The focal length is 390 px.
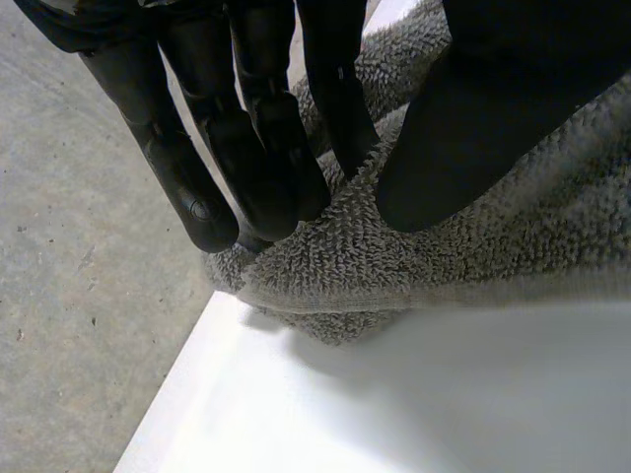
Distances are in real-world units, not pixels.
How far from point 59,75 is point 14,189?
0.479ft

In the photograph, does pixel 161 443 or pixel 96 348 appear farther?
pixel 96 348

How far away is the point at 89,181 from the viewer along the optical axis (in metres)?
0.44

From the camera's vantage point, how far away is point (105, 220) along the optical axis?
44.5 cm

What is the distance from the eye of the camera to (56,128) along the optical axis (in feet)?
1.43

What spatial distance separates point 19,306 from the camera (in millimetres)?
392

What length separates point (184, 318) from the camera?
46.8 centimetres

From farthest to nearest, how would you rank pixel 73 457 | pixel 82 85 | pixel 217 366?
1. pixel 82 85
2. pixel 73 457
3. pixel 217 366

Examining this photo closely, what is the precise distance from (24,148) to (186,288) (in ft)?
0.76

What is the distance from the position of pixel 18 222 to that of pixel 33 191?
3.6 cm

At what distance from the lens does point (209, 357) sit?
1.091 feet

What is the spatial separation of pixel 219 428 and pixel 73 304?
0.923ft

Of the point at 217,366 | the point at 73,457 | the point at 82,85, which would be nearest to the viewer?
the point at 217,366

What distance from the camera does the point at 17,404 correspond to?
378 millimetres

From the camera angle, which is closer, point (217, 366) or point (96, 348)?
point (217, 366)

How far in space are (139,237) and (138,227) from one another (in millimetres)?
13

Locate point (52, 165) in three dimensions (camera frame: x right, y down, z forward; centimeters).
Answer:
(-29.5, -8.4, 42.9)

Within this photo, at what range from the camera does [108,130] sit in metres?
0.46

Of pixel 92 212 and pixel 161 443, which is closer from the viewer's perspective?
pixel 161 443

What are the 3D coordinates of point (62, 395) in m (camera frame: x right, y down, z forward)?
(-0.263, 0.161, 0.397)

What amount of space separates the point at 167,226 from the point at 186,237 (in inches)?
1.09

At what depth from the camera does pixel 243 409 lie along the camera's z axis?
0.21 metres

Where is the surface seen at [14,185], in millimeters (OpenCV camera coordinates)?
(-321, -58, 408)
